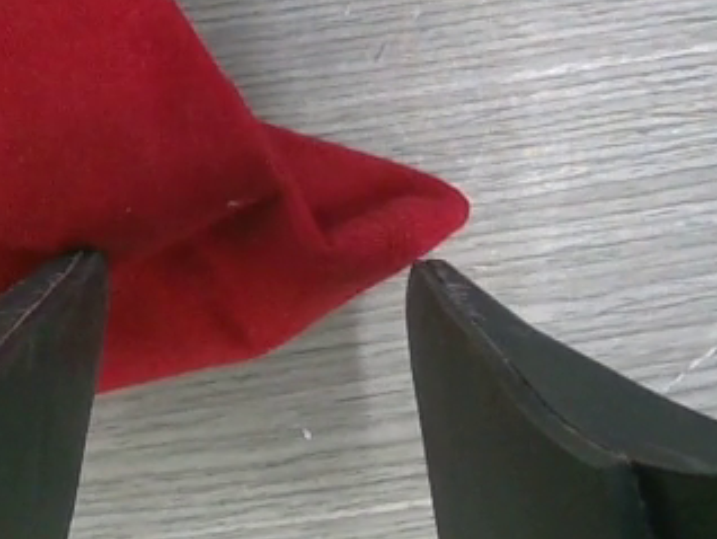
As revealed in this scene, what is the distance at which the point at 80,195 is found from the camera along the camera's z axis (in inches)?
5.87

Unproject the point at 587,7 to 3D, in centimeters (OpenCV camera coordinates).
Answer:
(4.4, -5.0, 17.0)

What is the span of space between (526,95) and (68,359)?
10.0 centimetres

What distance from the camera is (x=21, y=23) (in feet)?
0.463

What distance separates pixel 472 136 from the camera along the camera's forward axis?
0.172m

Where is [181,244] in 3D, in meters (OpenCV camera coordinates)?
(-0.032, -0.004, 0.155)

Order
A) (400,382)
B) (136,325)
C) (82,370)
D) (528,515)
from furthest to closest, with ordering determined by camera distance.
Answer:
(400,382), (136,325), (82,370), (528,515)

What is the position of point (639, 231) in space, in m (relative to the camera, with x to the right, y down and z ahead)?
(0.056, -0.008, 0.184)

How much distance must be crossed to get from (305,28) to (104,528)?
107 mm

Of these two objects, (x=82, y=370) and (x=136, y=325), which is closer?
(x=82, y=370)

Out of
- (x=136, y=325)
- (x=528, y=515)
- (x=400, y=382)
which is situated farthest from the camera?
(x=400, y=382)

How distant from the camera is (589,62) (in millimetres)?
173

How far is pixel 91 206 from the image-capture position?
0.150 metres

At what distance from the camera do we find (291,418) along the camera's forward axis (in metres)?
0.181

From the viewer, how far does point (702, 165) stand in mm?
183

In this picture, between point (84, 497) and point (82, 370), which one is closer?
point (82, 370)

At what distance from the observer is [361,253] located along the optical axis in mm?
161

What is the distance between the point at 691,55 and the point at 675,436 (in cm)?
11.7

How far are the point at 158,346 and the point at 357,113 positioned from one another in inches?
2.26

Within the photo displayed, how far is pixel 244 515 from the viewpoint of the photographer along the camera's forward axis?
18.4cm

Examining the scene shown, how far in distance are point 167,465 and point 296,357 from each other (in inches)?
1.33
